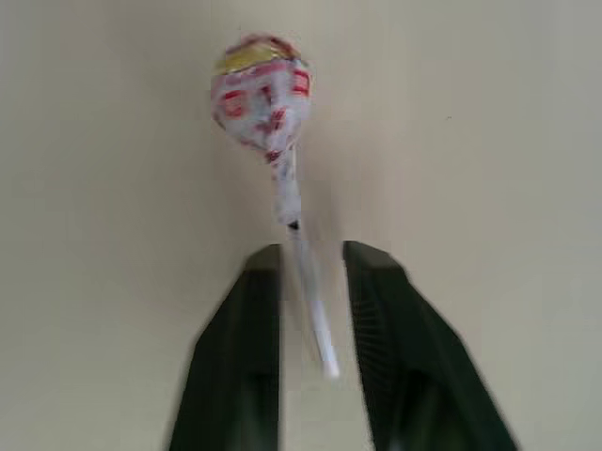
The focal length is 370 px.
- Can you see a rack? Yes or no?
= no
- What distance is the pink-wrapped lollipop from the camera at? Measure in metres. Leave out the unit.
= 0.084
